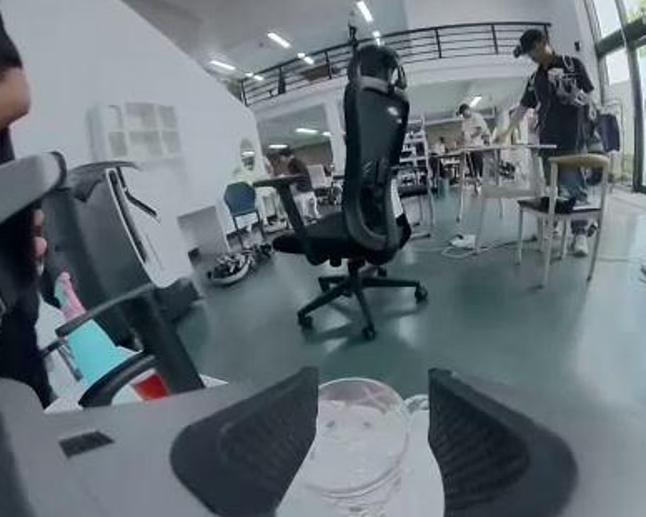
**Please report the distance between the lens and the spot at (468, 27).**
3.74 m

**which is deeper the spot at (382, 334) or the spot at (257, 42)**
The spot at (257, 42)

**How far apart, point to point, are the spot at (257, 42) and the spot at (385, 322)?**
8.01 m

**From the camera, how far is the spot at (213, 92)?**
3.53 m

